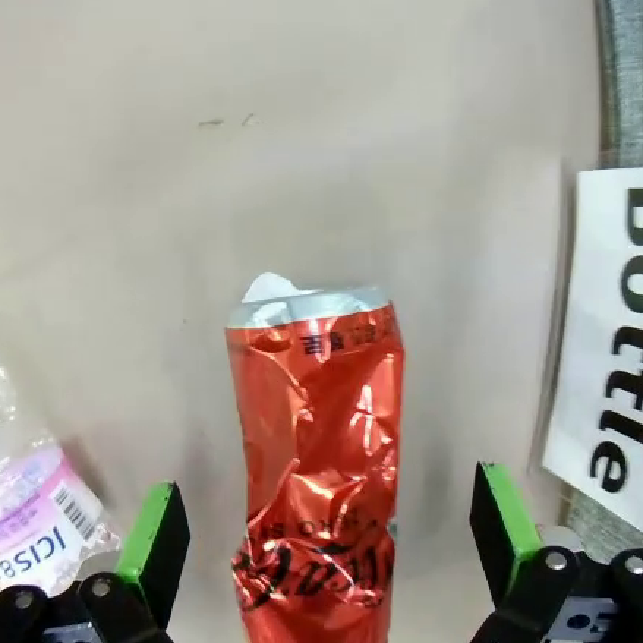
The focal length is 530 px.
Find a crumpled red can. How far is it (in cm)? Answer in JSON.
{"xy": [315, 457], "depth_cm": 14.7}
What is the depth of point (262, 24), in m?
0.17
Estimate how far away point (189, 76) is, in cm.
17.4
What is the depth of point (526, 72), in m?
0.16
